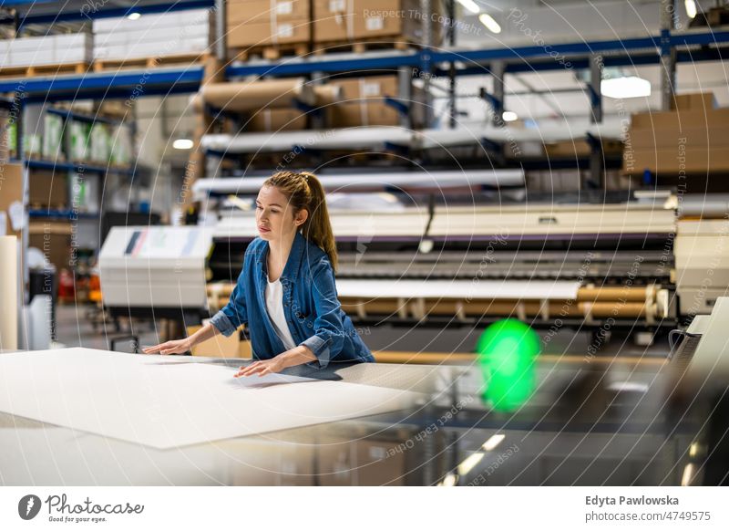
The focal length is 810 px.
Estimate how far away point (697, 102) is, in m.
4.742
